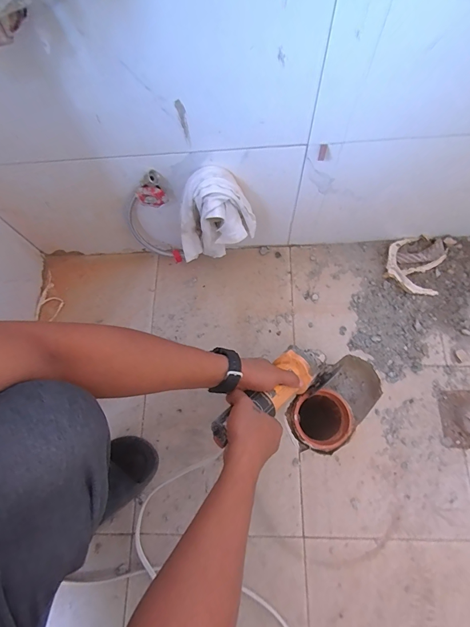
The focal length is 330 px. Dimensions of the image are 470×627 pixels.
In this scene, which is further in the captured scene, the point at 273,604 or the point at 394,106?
the point at 273,604

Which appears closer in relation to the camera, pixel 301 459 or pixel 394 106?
pixel 394 106

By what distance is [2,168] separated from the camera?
52.6 centimetres

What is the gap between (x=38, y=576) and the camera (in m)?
0.266

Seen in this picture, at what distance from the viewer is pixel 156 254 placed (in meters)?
0.762

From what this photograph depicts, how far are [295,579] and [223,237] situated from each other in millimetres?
594

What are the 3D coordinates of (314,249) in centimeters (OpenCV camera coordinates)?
(18.3, -14.7, 75.3)

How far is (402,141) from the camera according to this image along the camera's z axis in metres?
0.482

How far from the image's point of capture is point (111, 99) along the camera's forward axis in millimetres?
416

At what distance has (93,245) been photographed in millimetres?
743

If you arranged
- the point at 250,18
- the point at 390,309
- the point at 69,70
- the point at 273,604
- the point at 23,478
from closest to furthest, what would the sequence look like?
the point at 23,478 < the point at 250,18 < the point at 69,70 < the point at 273,604 < the point at 390,309

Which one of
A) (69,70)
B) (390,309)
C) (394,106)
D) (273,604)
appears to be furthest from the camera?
(390,309)

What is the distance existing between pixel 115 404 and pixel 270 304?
38.0 cm

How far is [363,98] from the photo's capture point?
0.415 m

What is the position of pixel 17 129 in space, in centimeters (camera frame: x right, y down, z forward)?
(-29.7, -25.1, 44.8)

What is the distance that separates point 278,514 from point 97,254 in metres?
0.670

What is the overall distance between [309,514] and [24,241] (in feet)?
2.669

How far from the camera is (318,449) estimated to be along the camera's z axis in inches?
24.41

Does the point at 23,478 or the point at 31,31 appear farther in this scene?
the point at 31,31

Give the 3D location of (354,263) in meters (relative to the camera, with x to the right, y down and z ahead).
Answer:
(0.272, -0.114, 0.744)

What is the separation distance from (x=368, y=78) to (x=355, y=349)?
1.527ft

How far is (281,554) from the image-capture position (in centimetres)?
56.2

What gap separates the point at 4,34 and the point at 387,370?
2.413ft
